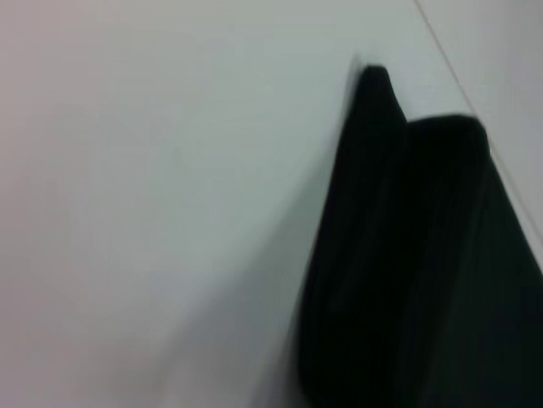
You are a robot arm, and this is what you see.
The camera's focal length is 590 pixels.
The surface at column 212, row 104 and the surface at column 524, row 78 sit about 44.6 cm from each other.
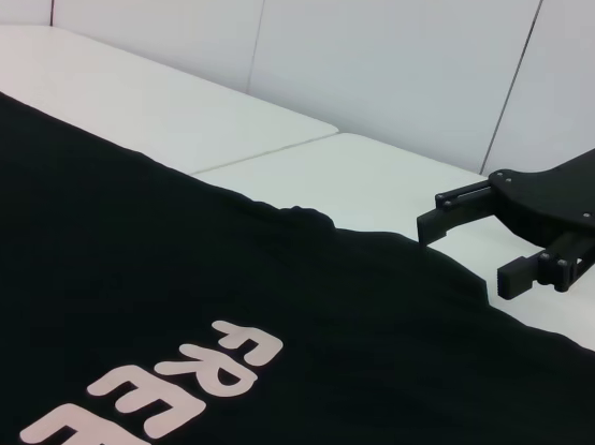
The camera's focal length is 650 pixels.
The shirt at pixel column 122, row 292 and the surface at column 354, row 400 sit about 15.8 cm from each other.
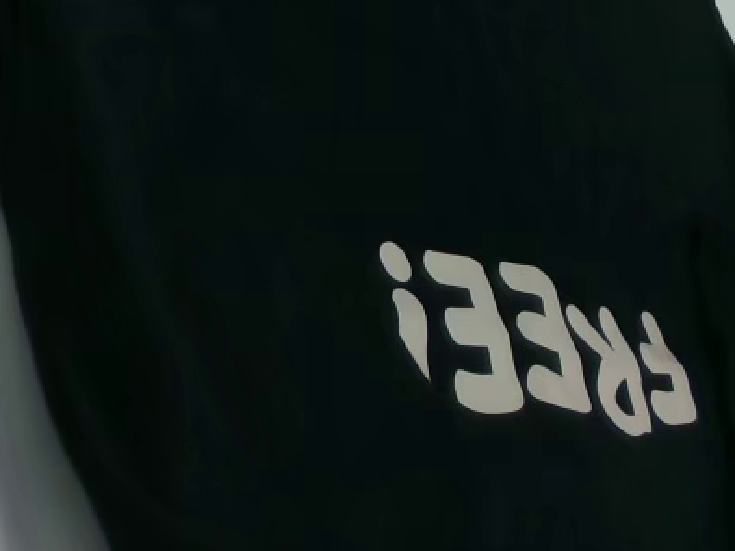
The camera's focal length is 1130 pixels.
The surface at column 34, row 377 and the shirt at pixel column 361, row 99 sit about 16.4 cm from each other.
